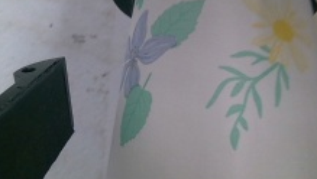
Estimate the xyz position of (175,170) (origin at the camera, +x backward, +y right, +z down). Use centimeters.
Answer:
(-6.5, 0.4, 1.6)

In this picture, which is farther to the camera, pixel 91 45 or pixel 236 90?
pixel 91 45

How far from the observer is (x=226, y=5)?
7.3cm

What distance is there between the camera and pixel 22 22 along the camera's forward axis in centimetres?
21.4

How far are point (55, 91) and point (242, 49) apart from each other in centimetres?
5.5

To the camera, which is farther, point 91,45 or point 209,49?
point 91,45

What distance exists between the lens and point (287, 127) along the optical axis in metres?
0.065

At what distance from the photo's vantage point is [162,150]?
0.067 meters

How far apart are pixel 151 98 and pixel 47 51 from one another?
0.519 ft

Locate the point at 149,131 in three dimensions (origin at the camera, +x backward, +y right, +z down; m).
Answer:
(-0.070, -0.002, 0.009)

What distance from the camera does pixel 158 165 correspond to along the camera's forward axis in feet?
0.219

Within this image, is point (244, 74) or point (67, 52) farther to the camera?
point (67, 52)

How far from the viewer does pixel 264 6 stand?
0.073 meters

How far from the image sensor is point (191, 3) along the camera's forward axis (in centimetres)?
7.5

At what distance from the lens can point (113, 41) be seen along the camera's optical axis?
0.213 metres

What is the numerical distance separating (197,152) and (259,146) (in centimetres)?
1.3

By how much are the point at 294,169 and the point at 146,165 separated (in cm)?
3.0

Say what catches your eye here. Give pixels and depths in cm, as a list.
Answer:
- cup [223, 111]: 6.5 cm
